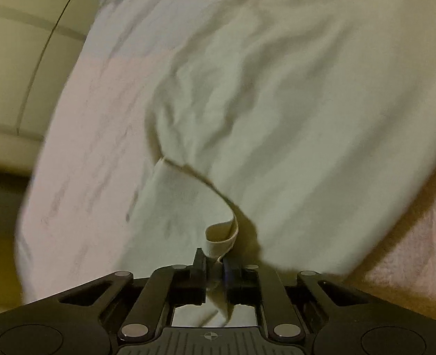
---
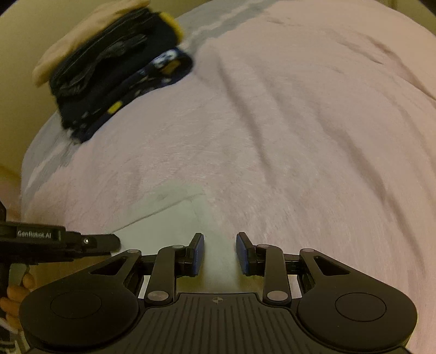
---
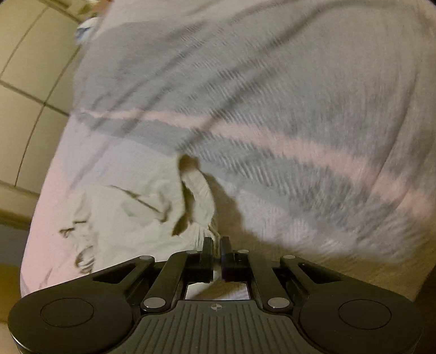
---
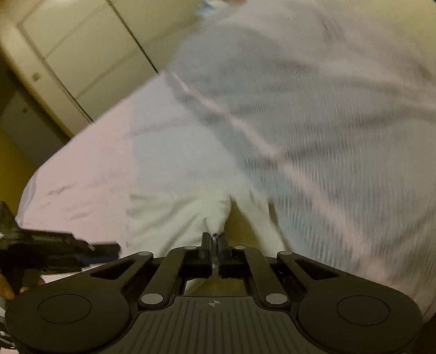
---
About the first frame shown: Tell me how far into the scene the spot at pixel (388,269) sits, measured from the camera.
about 11.7 centimeters
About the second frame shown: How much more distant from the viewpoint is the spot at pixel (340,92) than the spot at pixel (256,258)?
about 11.8 centimeters
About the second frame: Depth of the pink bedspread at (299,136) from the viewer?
about 20.6 centimeters
